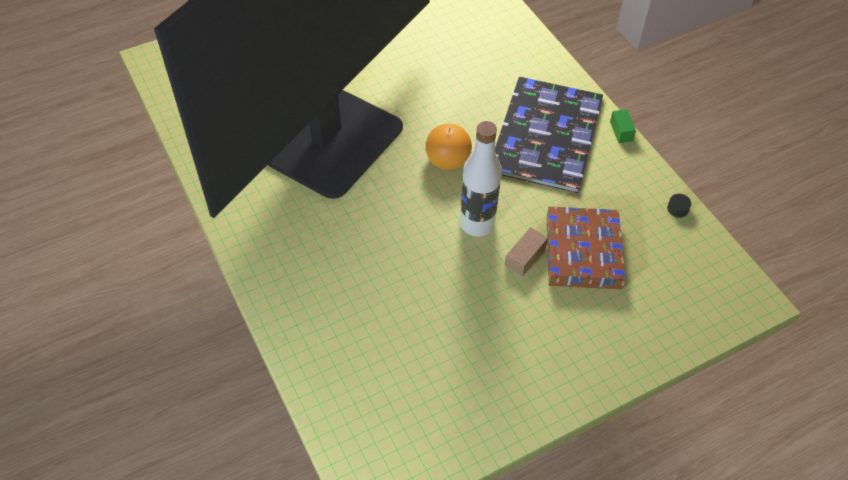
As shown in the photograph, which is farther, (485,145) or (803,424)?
(803,424)

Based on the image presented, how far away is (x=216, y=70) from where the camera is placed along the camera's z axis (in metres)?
1.21

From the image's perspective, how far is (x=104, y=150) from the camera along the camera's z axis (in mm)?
2714

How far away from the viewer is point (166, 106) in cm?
166.4

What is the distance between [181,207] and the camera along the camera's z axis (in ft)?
8.50

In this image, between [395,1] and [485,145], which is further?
[395,1]

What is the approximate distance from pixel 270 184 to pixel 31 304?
1176 millimetres

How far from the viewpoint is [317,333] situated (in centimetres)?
138.8

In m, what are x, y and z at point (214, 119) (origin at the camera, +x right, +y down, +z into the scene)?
(-0.292, -0.168, 1.255)

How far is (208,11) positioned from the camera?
1.14 m

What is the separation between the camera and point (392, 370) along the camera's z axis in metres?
1.35

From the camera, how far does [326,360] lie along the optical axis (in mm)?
1361

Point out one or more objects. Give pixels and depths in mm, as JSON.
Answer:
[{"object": "box", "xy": [526, 251], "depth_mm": 1446}, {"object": "book", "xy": [548, 134], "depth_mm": 1618}]

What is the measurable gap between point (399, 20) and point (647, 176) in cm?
51.8

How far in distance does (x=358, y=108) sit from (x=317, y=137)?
11.5 cm

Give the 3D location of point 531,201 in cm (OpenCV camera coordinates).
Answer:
(18.5, -6.6, 154.4)

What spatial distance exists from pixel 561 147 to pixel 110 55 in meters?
1.91

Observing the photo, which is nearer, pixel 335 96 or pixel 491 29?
pixel 335 96
